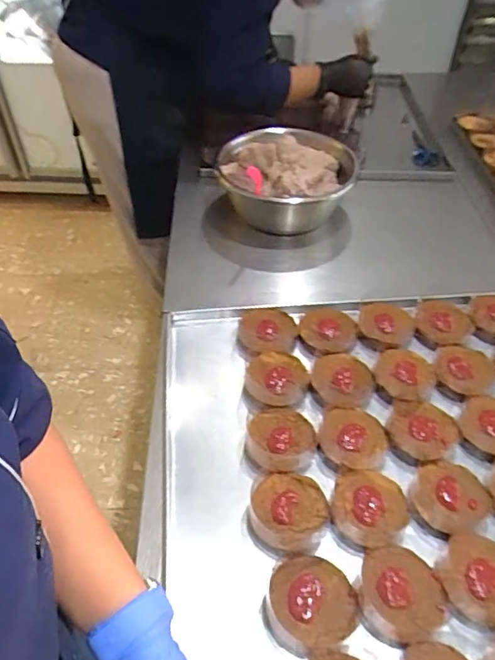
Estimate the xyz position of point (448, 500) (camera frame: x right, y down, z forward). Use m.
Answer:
(0.249, 0.211, 0.609)

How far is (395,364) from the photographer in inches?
29.60

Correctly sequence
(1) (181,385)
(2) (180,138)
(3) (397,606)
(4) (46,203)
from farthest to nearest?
1. (4) (46,203)
2. (2) (180,138)
3. (1) (181,385)
4. (3) (397,606)

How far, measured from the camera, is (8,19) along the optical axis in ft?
6.075

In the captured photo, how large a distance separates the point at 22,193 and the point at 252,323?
5.462ft

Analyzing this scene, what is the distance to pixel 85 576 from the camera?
0.380 meters

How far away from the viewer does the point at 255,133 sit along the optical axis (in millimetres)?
1049

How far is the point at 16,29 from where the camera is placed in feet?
5.961

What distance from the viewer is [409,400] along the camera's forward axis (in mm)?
711

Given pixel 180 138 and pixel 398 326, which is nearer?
pixel 398 326

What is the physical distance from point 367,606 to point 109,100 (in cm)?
108.3

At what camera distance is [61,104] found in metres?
1.795

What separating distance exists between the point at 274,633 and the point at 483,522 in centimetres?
27.8

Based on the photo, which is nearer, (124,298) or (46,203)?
(124,298)

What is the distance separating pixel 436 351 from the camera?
77.0 centimetres

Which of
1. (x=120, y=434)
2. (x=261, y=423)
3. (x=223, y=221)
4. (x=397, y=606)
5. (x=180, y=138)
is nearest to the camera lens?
(x=397, y=606)

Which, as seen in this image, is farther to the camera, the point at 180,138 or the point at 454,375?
the point at 180,138

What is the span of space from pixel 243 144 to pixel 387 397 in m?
0.585

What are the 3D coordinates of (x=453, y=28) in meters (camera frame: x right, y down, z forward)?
(0.933, -1.361, 2.227)

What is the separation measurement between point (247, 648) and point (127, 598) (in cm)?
26.6

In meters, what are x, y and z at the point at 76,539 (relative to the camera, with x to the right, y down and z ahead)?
(-0.134, 0.164, 0.386)

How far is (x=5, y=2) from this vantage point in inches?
74.10

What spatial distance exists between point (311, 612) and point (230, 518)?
0.155 meters
